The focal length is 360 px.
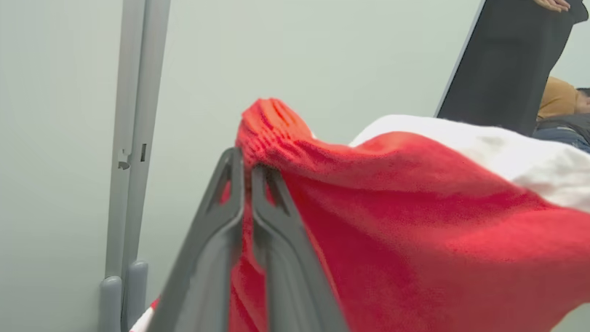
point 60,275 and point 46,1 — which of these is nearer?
point 46,1

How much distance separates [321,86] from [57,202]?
0.535m

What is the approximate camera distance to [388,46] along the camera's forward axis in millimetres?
842

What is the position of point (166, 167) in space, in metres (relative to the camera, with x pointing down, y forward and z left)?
(0.002, 0.593, 0.221)

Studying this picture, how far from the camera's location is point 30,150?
0.426 meters

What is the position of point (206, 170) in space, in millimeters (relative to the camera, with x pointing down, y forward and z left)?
(8, 651, 165)

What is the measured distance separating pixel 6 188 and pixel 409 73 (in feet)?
2.934

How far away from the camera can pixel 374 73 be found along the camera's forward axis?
85.3cm

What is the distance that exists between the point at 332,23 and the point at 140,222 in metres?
0.520

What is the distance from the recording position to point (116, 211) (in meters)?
0.558

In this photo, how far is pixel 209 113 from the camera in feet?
1.978

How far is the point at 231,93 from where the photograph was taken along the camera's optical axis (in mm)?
614

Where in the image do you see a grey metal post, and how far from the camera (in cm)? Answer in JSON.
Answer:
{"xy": [137, 72], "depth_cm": 48.1}

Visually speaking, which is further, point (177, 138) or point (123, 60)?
point (177, 138)

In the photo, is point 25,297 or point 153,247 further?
point 153,247

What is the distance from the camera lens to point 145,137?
0.540 m

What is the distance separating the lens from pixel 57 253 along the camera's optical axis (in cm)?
51.8

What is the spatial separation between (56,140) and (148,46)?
18.5 cm
